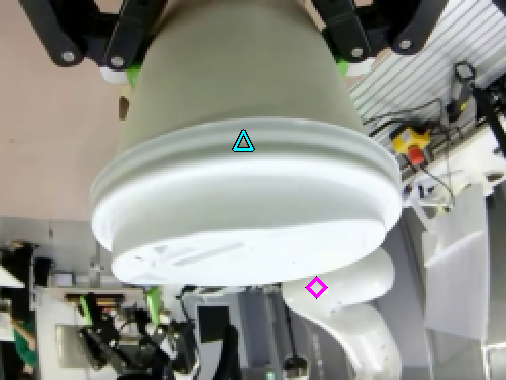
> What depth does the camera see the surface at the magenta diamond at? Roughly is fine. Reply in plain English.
It's 62 cm away.
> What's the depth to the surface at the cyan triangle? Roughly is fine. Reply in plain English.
Approximately 6 cm.
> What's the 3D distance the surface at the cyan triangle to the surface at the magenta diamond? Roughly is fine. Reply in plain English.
61 cm or so.
